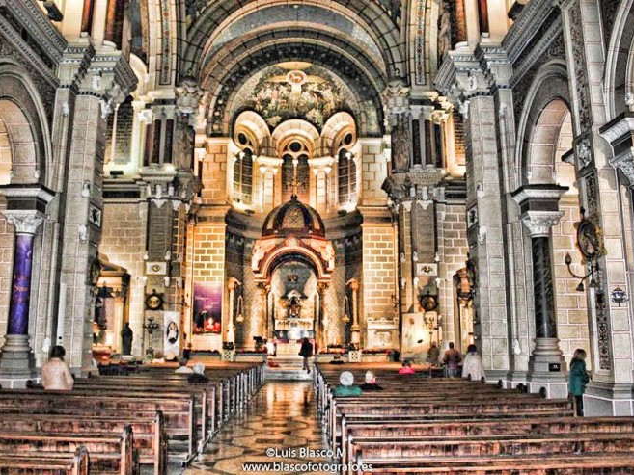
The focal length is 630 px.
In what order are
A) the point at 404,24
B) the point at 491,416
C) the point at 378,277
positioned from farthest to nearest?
the point at 378,277 > the point at 404,24 > the point at 491,416

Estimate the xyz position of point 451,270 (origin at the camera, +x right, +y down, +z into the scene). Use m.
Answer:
(4.74, 1.16, 22.24)

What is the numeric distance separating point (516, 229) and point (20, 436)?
32.8ft

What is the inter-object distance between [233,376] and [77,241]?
14.2 feet

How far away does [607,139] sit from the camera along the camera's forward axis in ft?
29.2

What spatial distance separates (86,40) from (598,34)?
9.90 metres

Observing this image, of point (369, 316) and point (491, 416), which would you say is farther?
point (369, 316)

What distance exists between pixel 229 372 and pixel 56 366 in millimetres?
5488

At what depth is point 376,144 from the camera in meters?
28.7

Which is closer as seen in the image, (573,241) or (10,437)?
(10,437)

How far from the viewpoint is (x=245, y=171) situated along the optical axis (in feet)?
106

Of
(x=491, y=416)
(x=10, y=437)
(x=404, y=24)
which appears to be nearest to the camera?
(x=10, y=437)

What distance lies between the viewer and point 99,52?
13.7 m

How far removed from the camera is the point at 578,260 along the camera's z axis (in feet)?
41.8

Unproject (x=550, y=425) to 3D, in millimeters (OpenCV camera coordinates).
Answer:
(2330, 1878, 6293)

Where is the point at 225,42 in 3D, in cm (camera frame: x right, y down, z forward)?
(-416, -884, 2838)

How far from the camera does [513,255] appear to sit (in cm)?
1257

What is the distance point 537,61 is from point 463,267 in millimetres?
11335

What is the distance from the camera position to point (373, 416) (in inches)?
276

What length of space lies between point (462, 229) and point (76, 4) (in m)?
14.6

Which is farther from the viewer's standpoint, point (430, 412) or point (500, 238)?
point (500, 238)

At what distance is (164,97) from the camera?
22.6 meters

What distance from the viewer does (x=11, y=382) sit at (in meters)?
11.3
